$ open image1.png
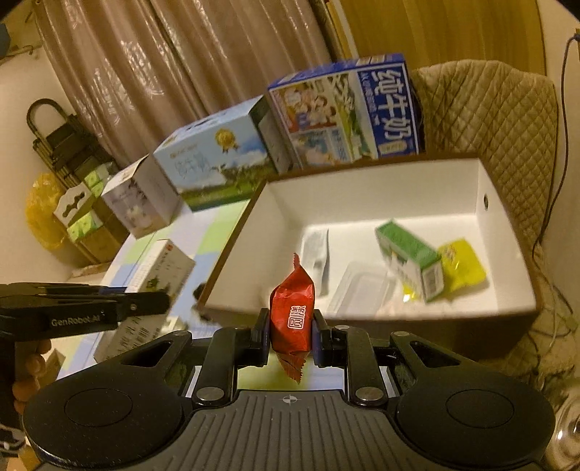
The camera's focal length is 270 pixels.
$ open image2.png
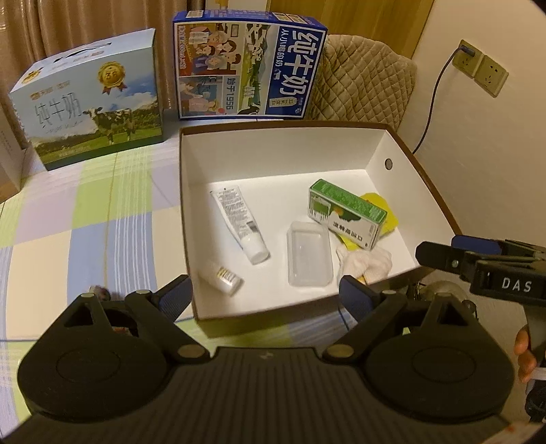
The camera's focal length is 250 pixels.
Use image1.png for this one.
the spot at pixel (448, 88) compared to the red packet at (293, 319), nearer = The red packet at (293, 319).
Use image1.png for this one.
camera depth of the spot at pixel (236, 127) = 50 centimeters.
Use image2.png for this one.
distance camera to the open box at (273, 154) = 39 centimeters.
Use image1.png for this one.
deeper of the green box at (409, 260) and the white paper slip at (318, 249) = The white paper slip.
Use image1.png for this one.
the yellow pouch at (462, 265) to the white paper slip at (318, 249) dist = 22 centimeters.
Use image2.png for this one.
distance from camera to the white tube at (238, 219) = 36 centimeters.
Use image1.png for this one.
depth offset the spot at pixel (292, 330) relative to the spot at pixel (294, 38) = -92 centimeters.
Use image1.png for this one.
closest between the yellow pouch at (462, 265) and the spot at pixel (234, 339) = The spot at pixel (234, 339).
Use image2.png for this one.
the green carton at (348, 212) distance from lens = 33 centimeters.
